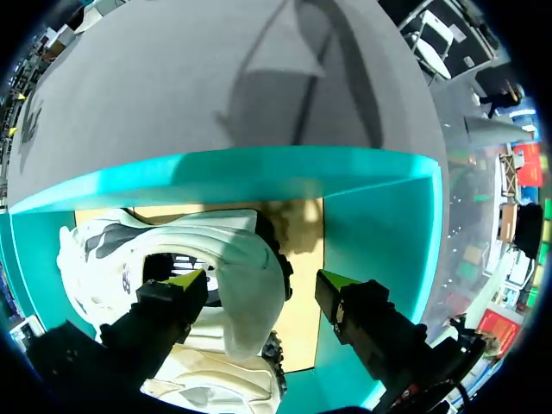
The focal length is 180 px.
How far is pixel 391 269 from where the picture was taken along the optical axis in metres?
0.081

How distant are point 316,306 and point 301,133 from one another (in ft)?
0.662

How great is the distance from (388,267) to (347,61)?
26.8 centimetres

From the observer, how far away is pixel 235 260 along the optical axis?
8.7 cm

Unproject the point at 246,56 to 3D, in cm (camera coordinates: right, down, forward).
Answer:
(-3.0, -19.1, 17.3)

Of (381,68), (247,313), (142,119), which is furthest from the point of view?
(381,68)

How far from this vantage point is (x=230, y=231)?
0.112 meters

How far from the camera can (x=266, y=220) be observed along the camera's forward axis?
0.593 ft

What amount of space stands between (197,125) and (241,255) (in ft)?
0.511

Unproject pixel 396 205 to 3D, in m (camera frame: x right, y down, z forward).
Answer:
(0.065, 0.000, 0.077)

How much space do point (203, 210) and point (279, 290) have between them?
117 mm

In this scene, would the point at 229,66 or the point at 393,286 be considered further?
the point at 229,66

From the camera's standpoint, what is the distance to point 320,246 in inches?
7.39

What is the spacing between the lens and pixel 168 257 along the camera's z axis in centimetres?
12.9

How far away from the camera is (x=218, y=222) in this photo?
0.132m

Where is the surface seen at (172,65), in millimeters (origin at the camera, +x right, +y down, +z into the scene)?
(-131, -192, 165)

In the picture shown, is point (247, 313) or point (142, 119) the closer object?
point (247, 313)

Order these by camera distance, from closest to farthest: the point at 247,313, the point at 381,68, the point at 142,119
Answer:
the point at 247,313 < the point at 142,119 < the point at 381,68

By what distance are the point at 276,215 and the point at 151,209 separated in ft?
0.446

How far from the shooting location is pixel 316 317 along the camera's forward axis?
0.194 m

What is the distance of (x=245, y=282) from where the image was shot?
0.081 metres

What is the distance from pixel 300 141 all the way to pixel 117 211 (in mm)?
216
